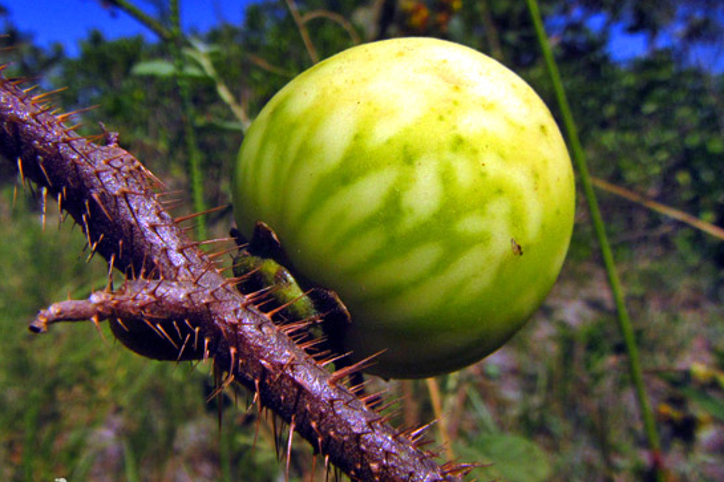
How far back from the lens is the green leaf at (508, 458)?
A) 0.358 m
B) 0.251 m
B

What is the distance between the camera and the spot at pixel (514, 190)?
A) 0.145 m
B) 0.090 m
A

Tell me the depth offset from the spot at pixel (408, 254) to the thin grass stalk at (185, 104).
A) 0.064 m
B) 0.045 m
B

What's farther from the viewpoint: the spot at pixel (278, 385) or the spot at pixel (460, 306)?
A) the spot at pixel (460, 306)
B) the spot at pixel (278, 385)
A

